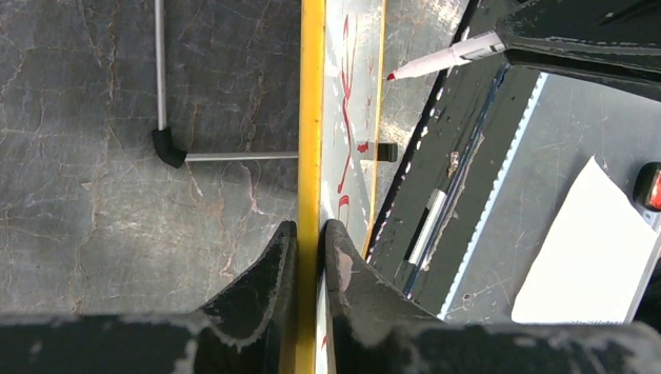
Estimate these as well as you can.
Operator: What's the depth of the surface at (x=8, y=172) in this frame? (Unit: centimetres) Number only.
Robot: 22.3
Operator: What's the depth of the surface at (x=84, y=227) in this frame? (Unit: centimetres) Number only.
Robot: 25.1
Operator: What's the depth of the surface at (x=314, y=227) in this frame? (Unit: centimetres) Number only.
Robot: 11.9
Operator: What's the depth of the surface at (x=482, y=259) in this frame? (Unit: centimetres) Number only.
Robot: 46.4
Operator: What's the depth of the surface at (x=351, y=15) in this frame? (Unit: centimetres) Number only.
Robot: 15.6
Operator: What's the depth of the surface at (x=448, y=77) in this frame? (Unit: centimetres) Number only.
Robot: 38.0
